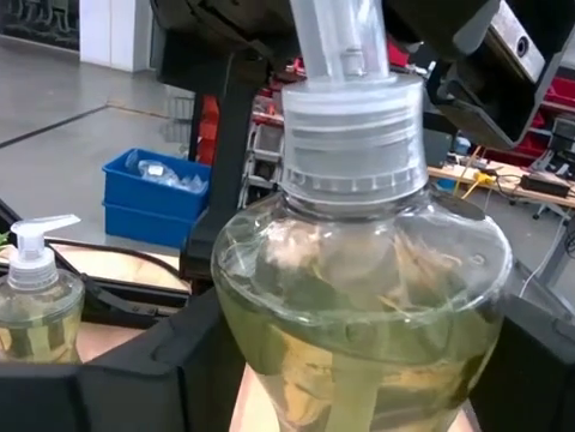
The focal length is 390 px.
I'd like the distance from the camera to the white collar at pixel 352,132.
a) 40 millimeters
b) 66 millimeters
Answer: b)
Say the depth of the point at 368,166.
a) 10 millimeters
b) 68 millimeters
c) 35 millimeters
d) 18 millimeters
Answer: b)
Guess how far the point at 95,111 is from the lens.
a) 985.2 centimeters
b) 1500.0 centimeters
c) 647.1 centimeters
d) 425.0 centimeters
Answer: d)
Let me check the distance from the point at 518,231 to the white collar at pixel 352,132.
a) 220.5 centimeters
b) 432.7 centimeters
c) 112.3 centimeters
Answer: b)
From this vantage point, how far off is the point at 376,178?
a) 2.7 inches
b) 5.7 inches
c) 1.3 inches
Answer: a)
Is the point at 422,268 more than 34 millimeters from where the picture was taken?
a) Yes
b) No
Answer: a)
